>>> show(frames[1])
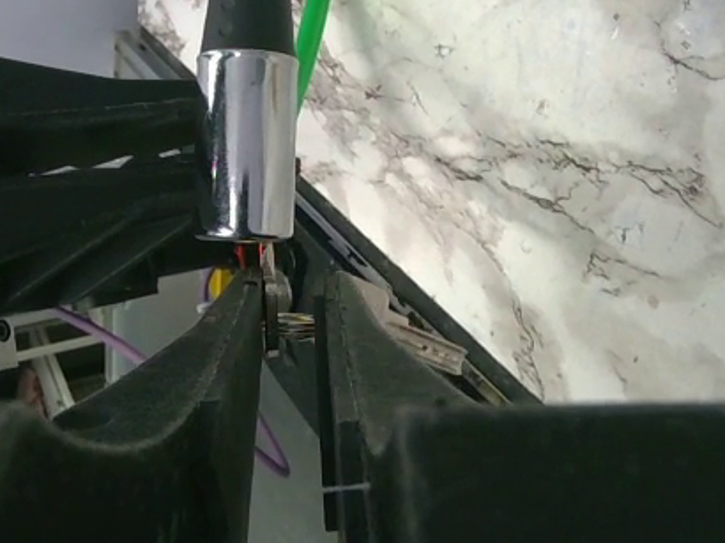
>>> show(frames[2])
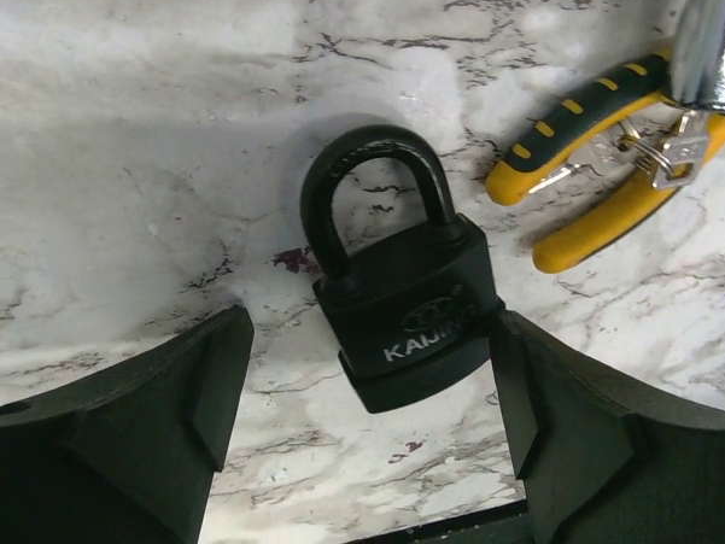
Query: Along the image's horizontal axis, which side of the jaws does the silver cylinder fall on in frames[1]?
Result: left
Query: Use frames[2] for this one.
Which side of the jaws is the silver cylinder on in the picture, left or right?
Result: right
